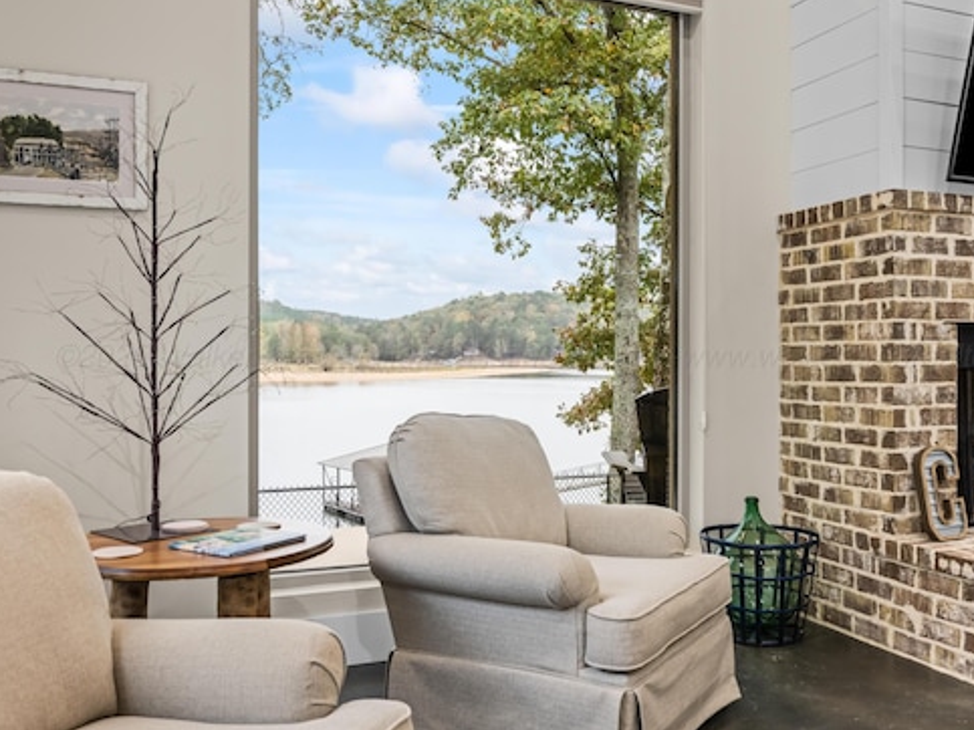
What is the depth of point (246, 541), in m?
2.48
